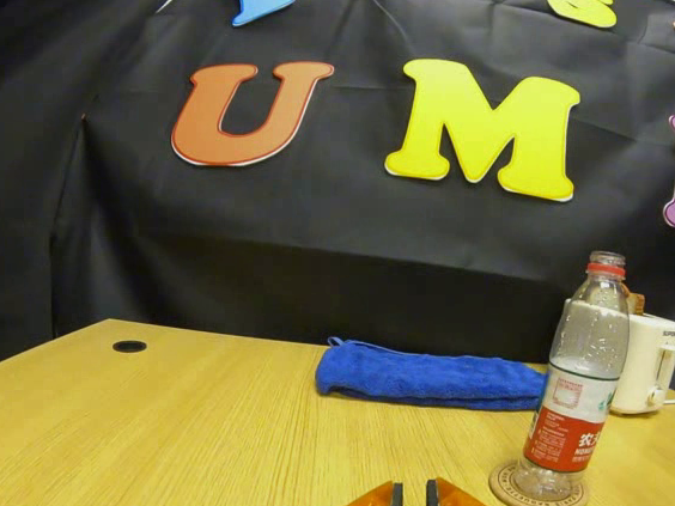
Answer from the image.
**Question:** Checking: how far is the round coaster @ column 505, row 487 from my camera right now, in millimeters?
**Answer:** 230

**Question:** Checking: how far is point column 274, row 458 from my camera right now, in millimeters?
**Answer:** 276

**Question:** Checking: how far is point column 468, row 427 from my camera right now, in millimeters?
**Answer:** 358

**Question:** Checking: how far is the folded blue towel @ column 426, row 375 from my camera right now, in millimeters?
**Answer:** 456

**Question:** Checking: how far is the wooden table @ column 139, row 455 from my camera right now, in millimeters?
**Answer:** 244

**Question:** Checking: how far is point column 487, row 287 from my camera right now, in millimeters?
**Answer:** 606

